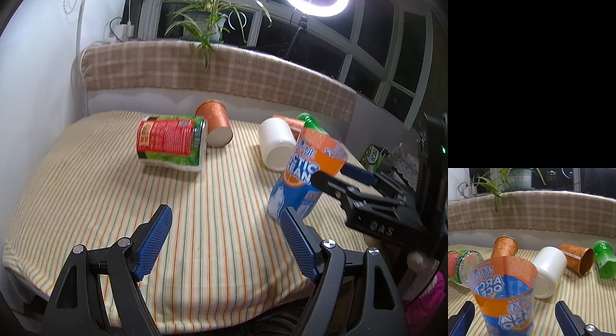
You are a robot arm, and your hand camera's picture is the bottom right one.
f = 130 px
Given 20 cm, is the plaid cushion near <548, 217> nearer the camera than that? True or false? False
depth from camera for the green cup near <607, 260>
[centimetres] 26.6 cm
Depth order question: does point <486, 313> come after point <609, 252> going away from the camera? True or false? False
